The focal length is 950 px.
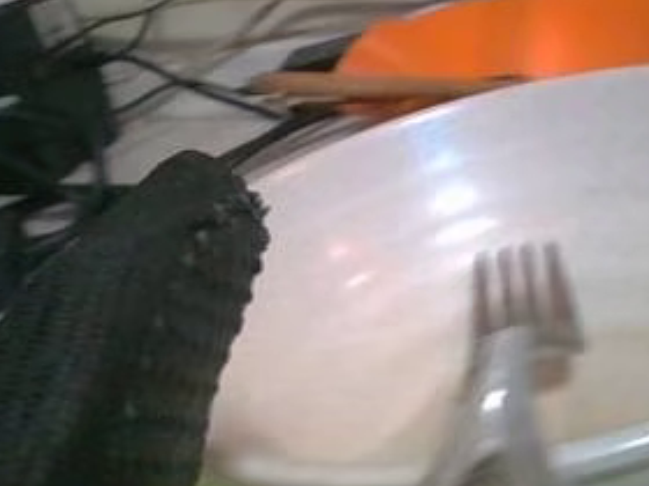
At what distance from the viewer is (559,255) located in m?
0.24

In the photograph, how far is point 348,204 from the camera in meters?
0.25

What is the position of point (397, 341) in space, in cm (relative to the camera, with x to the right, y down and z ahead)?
(1.9, 2.5, 24.0)

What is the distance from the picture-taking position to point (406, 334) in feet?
0.79

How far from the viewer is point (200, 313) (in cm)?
8.6

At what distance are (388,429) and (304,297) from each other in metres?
0.04

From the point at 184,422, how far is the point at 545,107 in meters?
0.19

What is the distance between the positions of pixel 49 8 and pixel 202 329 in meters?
0.57

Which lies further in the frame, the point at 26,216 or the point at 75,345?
the point at 26,216

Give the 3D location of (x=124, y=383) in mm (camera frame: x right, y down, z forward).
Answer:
(-14, 10, 70)

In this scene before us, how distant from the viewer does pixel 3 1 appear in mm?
597

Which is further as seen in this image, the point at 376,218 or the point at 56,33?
the point at 56,33

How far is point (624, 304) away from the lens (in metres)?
0.22

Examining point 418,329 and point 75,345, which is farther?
point 418,329

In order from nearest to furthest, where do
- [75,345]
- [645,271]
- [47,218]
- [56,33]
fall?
[75,345]
[645,271]
[47,218]
[56,33]

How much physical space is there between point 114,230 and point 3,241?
0.38 metres

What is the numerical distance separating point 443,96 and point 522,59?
0.16 m

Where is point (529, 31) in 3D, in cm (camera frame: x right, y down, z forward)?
(9.8, -10.1, 43.2)

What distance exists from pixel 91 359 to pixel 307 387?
0.15 metres

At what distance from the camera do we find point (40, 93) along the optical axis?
0.59 m

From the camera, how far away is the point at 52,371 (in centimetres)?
6.8

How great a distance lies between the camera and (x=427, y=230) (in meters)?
0.25

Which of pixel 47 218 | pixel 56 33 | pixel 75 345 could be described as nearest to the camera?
pixel 75 345
